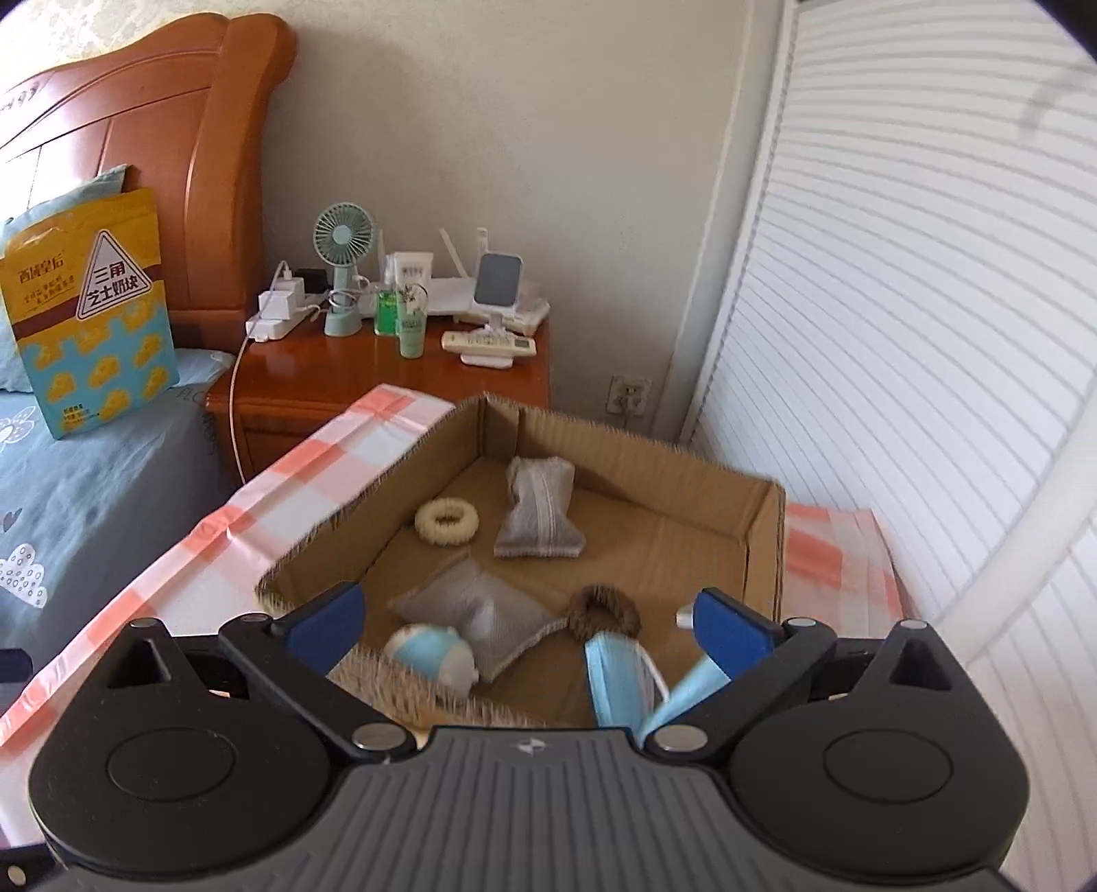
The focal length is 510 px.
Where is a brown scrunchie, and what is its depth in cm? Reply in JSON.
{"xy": [604, 608], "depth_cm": 30.9}
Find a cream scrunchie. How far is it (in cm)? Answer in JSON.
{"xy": [448, 522], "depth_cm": 36.4}
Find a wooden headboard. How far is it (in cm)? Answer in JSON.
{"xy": [206, 151], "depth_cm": 57.5}
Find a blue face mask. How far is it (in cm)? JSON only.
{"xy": [621, 680], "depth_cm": 24.4}
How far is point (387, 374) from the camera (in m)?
0.674
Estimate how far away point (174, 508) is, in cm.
56.4
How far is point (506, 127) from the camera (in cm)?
74.7
